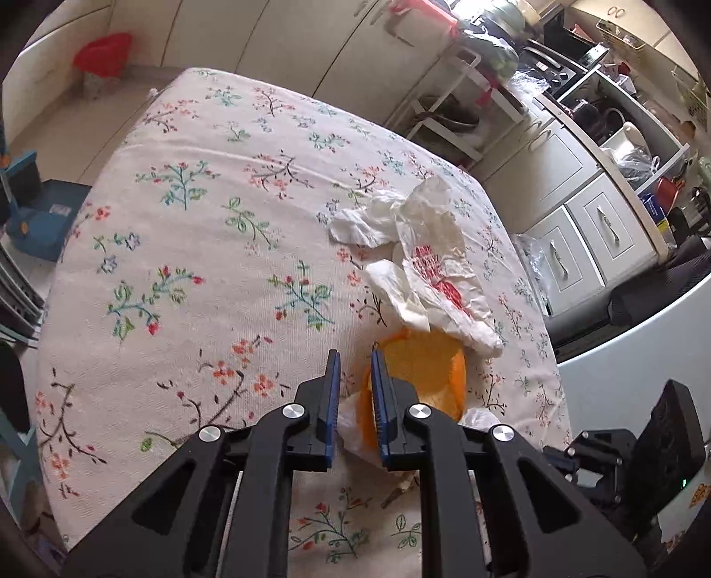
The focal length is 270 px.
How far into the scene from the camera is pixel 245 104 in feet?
0.670

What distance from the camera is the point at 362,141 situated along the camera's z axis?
11.02 inches

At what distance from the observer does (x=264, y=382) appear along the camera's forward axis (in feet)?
0.389

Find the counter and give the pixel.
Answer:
[570,126]

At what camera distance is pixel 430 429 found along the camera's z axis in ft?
0.224

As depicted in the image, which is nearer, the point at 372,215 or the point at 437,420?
the point at 437,420

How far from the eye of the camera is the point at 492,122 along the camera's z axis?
3.069 ft

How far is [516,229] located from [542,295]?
0.287m

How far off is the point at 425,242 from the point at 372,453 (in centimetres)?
16.2

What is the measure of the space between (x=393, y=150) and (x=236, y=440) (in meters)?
0.340

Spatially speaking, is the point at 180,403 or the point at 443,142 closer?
the point at 180,403

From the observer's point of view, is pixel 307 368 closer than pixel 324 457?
No

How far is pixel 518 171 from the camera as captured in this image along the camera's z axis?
0.888 metres

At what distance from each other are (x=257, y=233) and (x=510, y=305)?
0.286 m

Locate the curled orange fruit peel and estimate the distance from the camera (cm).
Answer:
[427,374], 13.7 cm

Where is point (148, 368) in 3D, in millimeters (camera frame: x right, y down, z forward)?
(-89, 34, 90)

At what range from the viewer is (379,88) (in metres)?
0.958

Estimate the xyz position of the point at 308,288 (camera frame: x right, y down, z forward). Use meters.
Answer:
(-0.026, -0.001, 0.157)

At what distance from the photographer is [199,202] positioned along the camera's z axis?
140mm
